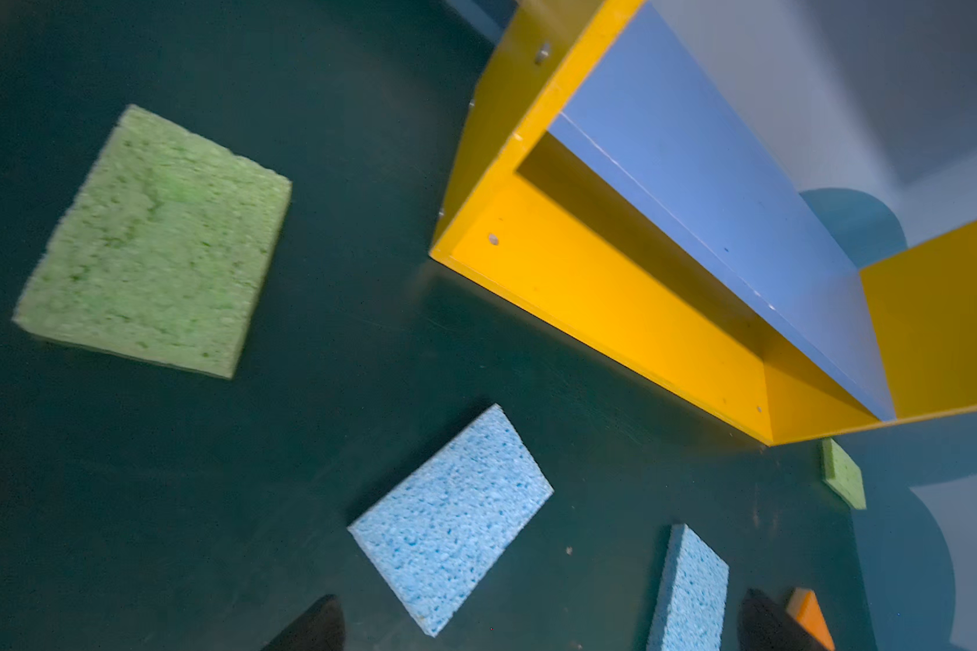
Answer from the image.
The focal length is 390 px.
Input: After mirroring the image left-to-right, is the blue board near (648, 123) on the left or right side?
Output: left
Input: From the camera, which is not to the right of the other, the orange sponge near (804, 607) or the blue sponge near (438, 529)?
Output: the blue sponge
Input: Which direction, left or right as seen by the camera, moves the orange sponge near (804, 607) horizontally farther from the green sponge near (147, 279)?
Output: right
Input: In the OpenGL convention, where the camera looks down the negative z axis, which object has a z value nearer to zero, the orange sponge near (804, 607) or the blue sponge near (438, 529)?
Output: the blue sponge
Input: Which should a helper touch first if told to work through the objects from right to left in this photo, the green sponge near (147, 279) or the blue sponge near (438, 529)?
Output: the blue sponge
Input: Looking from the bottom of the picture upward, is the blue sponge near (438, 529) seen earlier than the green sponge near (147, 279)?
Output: yes
